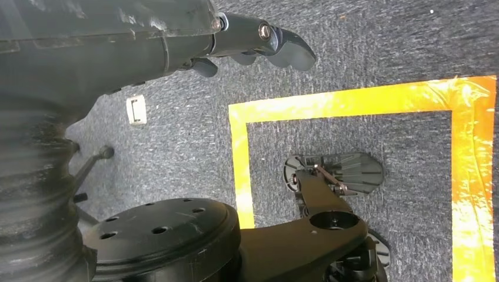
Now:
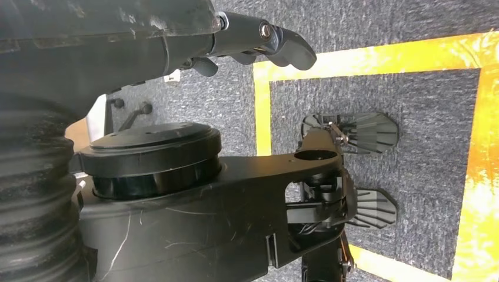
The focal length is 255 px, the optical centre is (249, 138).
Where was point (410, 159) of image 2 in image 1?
[396, 198]
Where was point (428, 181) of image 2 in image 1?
[416, 219]
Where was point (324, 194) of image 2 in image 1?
[357, 273]
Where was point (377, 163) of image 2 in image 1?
[364, 203]
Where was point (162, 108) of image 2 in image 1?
[126, 151]
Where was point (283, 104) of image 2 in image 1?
[262, 146]
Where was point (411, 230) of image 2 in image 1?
[405, 270]
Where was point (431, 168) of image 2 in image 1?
[417, 206]
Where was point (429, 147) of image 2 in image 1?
[413, 185]
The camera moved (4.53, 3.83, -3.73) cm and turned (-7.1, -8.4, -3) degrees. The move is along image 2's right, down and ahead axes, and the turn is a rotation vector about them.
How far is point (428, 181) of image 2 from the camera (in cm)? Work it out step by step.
Same point in image 1: (416, 219)
Lens distortion: small
With the camera's turn undone = (416, 219) rotated by (7.1, 8.4, 3) degrees = (464, 203)
Parallax in x = 464 − 428 = 36 px
Pixels from centre = 464 − 249 = 215 px
Depth = (focal length × move right − pixels from centre × move ahead) ÷ parallax = (255 × 4.53 − 215 × (-3.73)) ÷ 36 = (1155.15 − (-801.95)) ÷ 36 = 1957.1 ÷ 36 = 54.4 cm
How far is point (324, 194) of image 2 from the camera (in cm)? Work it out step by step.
Same point in image 1: (357, 273)
Lens distortion: small
With the camera's turn undone = (357, 273) rotated by (7.1, 8.4, 3) degrees = (389, 249)
Parallax in x = 389 − 324 = 65 px
Pixels from centre = 389 − 249 = 140 px
Depth = (focal length × move right − pixels from centre × move ahead) ÷ parallax = (255 × 4.53 − 140 × (-3.73)) ÷ 65 = (1155.15 − (-522.2)) ÷ 65 = 1677.35 ÷ 65 = 25.8 cm
